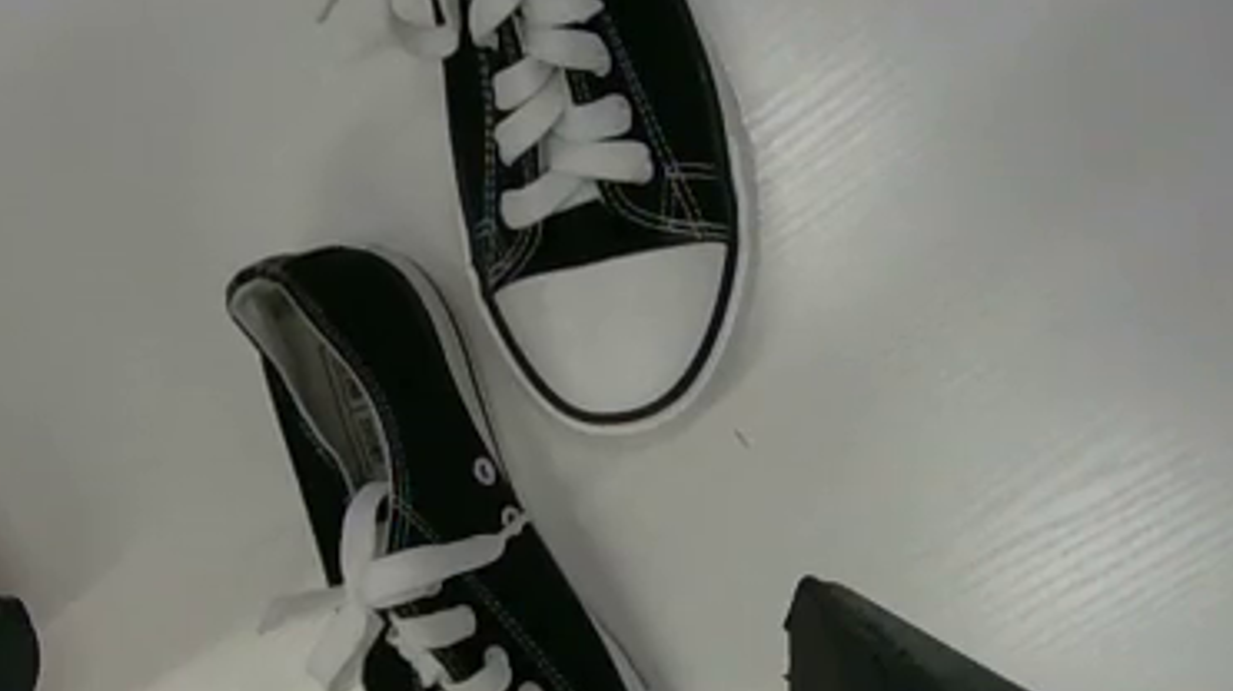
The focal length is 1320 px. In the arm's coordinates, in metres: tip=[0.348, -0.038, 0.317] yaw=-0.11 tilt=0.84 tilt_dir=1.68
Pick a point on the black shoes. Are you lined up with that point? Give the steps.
Black shoes: pixel (480, 646)
Where the gripper would land if it went straight down: (647, 459)
Error right in the picture: about -0.046 m
Error up in the picture: about -0.052 m
Picture right, in the arm's axes = (cos(yaw), sin(yaw)) = (cos(-0.11), sin(-0.11)) = (0.994, -0.110)
Picture up, in the arm's axes = (-sin(yaw), cos(yaw)) = (0.110, 0.994)
Move = error right * picture right + error up * picture up = -0.046 * (0.994, -0.110) + (-0.052) * (0.110, 0.994) = (-0.051, -0.047) m
Goal = tip + move = (0.348, -0.038) + (-0.051, -0.047) = (0.297, -0.085) m
Distance to move = sqrt((-0.051)^2 + (-0.047)^2) = 0.069 m
Lined up (within 0.02 m)? 0.069 >= 0.02, so no
